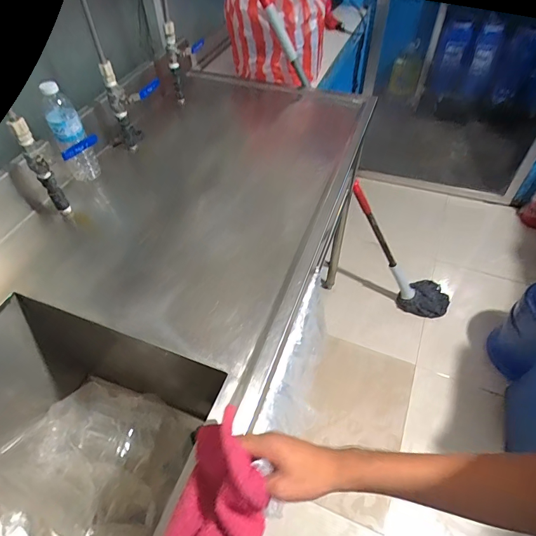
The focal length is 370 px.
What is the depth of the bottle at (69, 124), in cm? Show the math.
Edge pixels: (48, 80), (93, 180)
Actual size: about 23.1 cm
Apparent size = sqrt((93 - 48)^2 + (180 - 80)^2) = 110 px
Distance from the camera = focal length * actual size / apparent size = 370 * 23.1 / 110 = 77.7 cm
